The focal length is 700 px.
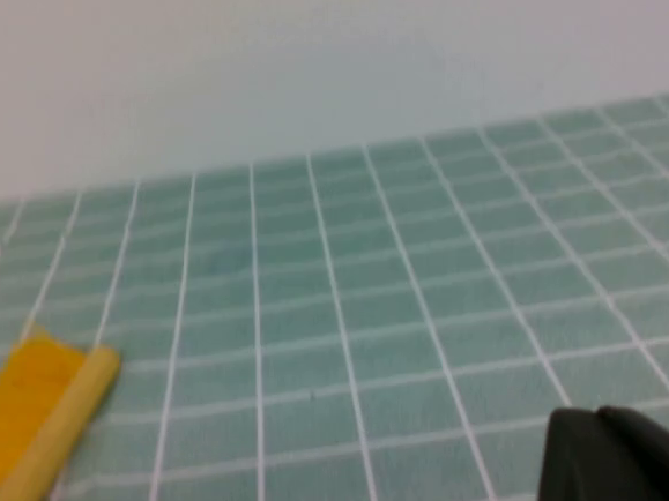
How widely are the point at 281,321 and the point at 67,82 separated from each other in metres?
0.28

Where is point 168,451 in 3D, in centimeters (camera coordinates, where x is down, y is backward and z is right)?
(9.7, -33.2, -8.0)

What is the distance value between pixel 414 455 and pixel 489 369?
6.8 cm

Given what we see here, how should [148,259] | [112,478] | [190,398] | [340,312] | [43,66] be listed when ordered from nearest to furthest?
[112,478]
[190,398]
[340,312]
[148,259]
[43,66]

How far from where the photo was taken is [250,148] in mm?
597

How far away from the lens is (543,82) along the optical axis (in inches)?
23.47

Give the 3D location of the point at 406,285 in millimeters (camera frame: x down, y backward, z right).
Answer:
(22, -429, 44)

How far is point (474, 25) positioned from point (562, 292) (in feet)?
0.84

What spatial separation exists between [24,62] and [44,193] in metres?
0.11

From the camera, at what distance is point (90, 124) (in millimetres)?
569

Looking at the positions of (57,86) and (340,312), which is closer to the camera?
(340,312)

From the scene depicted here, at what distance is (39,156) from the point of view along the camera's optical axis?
0.58 m

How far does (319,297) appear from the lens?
0.43 m

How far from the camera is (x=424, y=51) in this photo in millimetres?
568

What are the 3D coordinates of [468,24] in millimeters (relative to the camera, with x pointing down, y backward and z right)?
(-177, -562, 105)

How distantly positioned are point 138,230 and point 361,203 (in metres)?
0.17

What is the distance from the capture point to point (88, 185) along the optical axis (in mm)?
597

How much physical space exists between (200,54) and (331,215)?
16.6 cm

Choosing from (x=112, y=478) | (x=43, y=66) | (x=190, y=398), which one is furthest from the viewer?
(x=43, y=66)

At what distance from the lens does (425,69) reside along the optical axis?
57.7 cm

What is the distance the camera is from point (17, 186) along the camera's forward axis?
59.1cm

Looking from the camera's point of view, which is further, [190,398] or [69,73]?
[69,73]
